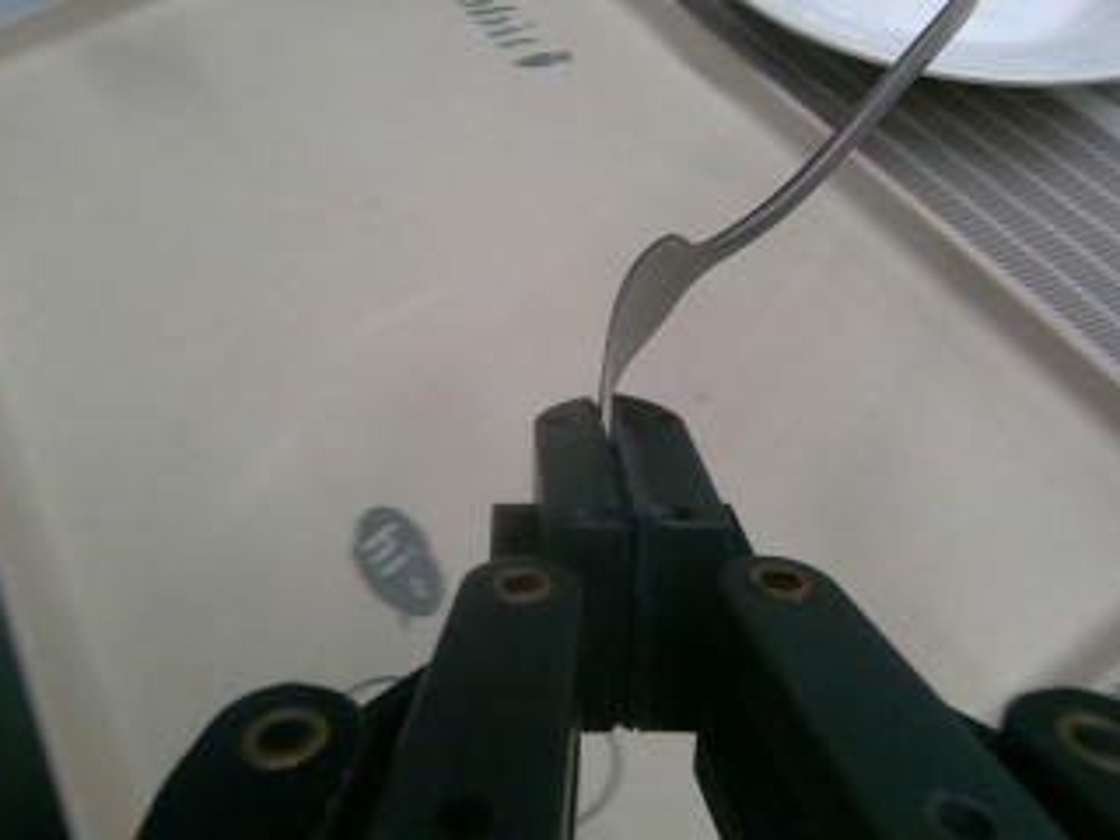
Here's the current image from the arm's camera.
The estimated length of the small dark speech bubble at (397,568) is 0.030 meters.
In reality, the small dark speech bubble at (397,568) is 0.018 meters wide.
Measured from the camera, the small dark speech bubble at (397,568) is 0.193 meters away.
